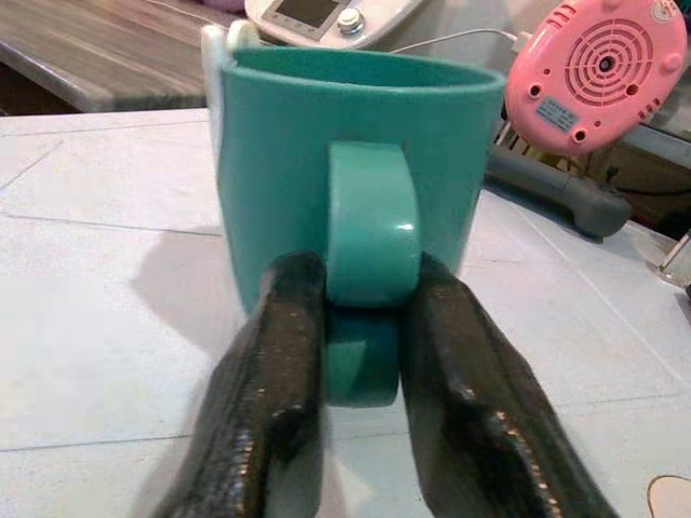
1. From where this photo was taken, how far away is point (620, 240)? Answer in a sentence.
By my estimate, point (620, 240) is 36.2 cm from the camera.
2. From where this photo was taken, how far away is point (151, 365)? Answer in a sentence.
By my estimate, point (151, 365) is 13.5 cm from the camera.
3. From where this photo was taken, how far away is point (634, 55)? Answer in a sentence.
By my estimate, point (634, 55) is 36.8 cm from the camera.
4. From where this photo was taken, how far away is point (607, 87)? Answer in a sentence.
By my estimate, point (607, 87) is 37.7 cm from the camera.
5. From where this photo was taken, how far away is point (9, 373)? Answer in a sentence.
By my estimate, point (9, 373) is 12.0 cm from the camera.
